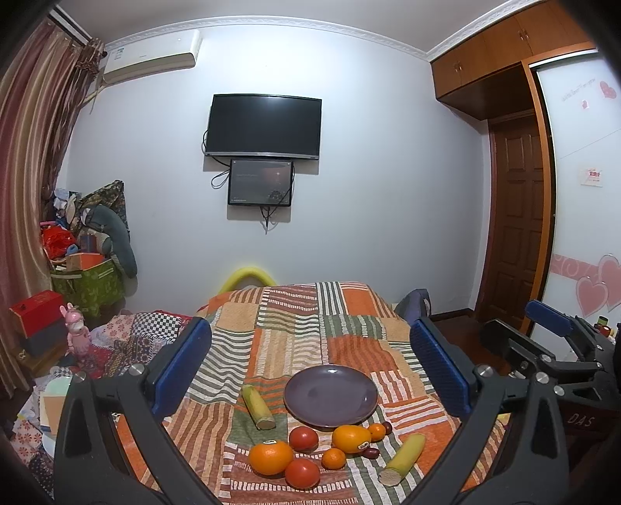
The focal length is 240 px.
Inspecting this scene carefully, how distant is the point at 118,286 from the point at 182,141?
43.11 inches

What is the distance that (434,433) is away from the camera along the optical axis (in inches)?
11.48

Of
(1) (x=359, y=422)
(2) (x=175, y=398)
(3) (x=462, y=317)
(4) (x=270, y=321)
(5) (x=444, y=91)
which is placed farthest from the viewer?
(3) (x=462, y=317)

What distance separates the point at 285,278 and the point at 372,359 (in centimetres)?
110.8

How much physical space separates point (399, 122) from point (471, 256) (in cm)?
140.2

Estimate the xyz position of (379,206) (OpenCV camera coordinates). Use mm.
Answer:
(484, -316, 1649)

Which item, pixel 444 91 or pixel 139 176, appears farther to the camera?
pixel 444 91

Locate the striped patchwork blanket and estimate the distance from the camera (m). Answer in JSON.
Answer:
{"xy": [299, 330], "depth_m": 0.695}

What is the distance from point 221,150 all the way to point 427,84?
5.943 ft

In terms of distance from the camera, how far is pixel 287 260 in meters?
1.592

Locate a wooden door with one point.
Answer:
[518, 229]

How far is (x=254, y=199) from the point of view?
4.593 ft

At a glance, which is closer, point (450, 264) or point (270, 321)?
point (270, 321)

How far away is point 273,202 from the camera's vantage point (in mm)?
1428

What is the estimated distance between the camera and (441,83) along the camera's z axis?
1.445 meters

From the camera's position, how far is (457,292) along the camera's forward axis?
1973 mm

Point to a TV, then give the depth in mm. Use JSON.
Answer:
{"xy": [264, 126], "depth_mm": 1335}

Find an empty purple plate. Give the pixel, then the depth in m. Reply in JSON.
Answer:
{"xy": [331, 394], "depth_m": 0.433}

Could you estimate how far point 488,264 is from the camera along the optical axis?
1804 millimetres

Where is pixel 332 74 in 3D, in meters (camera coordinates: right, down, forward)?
(0.150, -1.300, 1.404)

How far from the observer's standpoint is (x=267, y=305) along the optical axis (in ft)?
2.512
